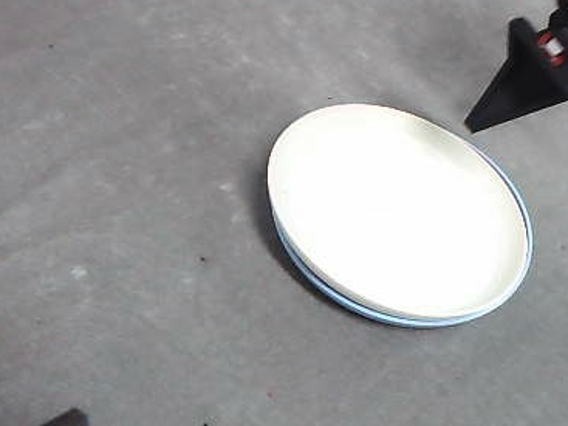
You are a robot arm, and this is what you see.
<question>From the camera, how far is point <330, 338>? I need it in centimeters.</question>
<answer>46.6 cm</answer>
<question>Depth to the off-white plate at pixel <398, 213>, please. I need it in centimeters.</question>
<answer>53.4 cm</answer>
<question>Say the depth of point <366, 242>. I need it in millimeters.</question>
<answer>508 mm</answer>
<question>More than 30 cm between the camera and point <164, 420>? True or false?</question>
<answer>True</answer>
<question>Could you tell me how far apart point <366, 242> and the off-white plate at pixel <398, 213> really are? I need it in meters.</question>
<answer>0.044 m</answer>
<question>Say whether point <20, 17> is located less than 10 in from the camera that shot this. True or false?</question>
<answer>False</answer>
